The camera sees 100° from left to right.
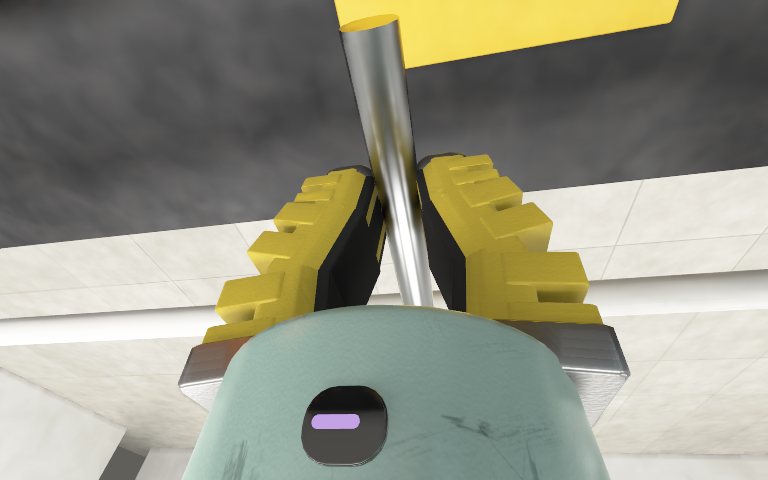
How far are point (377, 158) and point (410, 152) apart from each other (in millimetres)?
11

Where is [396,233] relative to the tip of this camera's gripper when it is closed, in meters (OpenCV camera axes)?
(-0.001, 0.007, 0.008)

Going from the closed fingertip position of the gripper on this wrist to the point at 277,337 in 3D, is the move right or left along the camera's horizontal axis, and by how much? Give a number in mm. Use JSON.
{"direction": "left", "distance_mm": 22}

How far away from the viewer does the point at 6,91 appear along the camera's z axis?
277mm

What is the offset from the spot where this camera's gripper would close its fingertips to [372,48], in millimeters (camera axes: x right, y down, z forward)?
(-9, -38, -36)

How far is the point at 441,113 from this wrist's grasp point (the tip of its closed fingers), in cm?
18.4

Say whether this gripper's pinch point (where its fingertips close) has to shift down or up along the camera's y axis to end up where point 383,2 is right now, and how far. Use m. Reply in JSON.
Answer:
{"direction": "up", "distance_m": 0.149}

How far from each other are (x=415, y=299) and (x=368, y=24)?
0.363 ft

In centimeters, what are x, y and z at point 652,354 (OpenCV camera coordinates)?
(181.9, 77.6, 221.1)

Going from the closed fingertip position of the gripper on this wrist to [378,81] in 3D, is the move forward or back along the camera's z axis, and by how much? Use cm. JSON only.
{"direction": "back", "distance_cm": 3.1}

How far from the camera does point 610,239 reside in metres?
1.532

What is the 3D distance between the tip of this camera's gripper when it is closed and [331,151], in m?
0.202

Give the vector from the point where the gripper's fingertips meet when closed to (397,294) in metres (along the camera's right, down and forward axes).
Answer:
(0.005, 0.052, 0.137)

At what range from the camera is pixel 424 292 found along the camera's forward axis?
0.499 ft

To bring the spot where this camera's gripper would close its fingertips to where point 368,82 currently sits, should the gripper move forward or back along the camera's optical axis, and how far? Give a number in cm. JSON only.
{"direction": "back", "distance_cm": 3.0}

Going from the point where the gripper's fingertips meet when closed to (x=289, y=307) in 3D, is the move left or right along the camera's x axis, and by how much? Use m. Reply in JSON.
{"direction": "left", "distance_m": 0.027}

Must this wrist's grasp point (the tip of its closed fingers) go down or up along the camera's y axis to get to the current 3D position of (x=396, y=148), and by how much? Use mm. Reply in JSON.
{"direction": "up", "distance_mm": 19}

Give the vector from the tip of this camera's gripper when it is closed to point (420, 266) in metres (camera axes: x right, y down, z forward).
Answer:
(0.010, 0.021, 0.022)

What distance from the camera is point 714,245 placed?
152.3 cm
